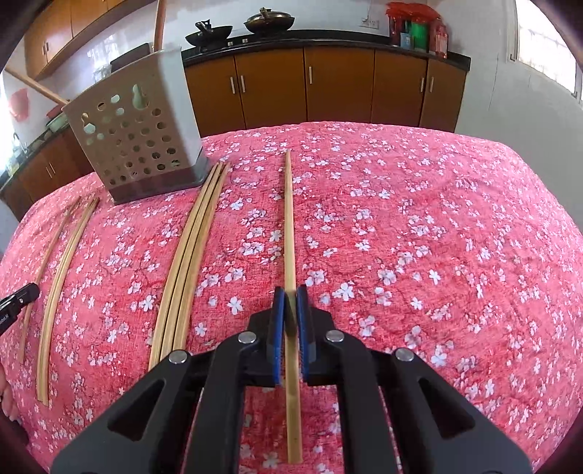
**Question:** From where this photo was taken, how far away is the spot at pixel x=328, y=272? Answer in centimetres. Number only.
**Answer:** 13.9

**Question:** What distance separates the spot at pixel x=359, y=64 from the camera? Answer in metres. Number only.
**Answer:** 0.968

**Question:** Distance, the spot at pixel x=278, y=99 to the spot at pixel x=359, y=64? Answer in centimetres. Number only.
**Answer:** 53.2

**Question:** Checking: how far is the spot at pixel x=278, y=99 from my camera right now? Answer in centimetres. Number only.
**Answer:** 113.6

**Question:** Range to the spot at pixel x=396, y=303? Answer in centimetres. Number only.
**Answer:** 12.0

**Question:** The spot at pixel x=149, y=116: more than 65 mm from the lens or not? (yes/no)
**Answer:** yes

